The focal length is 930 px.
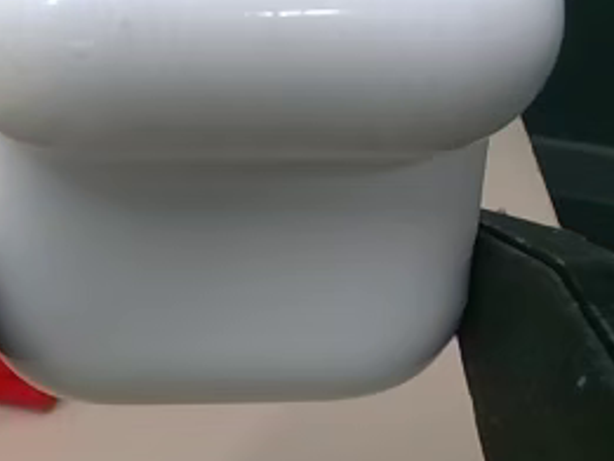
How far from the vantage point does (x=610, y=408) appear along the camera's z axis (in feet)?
0.23

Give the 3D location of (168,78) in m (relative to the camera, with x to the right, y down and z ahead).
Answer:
(-0.010, -0.011, 0.069)

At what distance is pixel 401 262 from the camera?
3.47 inches

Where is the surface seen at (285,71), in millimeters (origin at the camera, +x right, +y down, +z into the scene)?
(-2, -12, 70)

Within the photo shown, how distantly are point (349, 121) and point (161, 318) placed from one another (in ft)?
0.09

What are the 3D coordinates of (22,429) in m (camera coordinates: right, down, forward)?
(-0.063, 0.045, 0.201)

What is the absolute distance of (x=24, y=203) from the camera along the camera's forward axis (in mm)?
81

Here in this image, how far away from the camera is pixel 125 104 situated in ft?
0.23

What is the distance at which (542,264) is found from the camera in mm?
85

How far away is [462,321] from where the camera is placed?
9.8cm

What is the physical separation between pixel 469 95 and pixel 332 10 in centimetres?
1.3

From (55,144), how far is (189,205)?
0.047 feet

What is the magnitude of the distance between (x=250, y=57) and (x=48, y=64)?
1.5 cm

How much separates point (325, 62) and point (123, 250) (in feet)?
0.09

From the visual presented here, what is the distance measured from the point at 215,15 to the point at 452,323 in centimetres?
4.1

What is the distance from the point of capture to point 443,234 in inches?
3.48

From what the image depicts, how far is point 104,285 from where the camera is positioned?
85 mm

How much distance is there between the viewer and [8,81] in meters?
0.07
